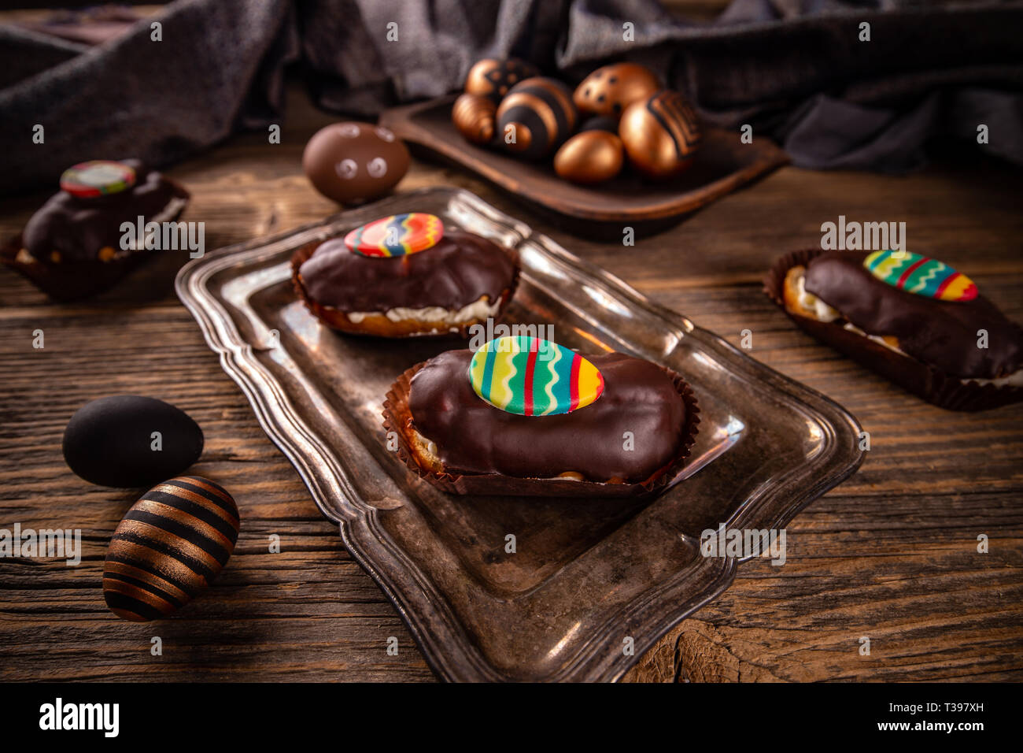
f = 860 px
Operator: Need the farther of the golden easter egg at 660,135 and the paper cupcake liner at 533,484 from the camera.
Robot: The more distant is the golden easter egg.
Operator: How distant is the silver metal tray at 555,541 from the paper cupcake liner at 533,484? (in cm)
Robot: About 2.2 centimetres, straight-line.
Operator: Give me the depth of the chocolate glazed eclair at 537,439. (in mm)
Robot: The depth is 311 millimetres.
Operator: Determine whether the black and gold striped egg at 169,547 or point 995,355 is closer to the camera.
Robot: I'd say the black and gold striped egg at 169,547.
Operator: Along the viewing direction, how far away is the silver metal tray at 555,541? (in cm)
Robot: The camera is 31.8 centimetres from the silver metal tray at 555,541.
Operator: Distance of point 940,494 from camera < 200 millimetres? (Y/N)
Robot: N
